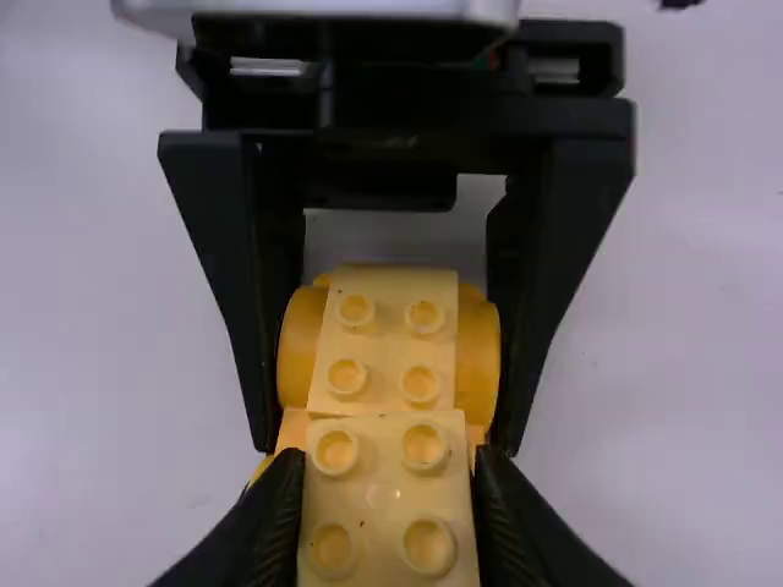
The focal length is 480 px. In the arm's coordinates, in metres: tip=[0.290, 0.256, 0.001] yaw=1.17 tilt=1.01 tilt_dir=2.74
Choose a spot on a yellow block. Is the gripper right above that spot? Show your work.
Yellow block: pixel (383, 497)
Spot straight below the gripper: (396, 475)
Error right in the image ≈ -0.002 m
Error up in the image ≈ -0.005 m
Image right, in the arm's axes = (cos(yaw), sin(yaw)) = (cos(1.17), sin(1.17)) = (0.390, 0.921)
Image up, in the arm's axes = (-sin(yaw), cos(yaw)) = (-0.921, 0.390)
Move = error right * image right + error up * image up = -0.002 * (0.390, 0.921) + (-0.005) * (-0.921, 0.390) = (0.004, -0.004) m
Target = tip + move = (0.290, 0.256) + (0.004, -0.004) = (0.294, 0.252) m
Distance to move = sqrt(0.004^2 + (-0.004)^2) = 0.006 m
Lined up (within 0.02 m)? 0.006 < 0.02, so yes
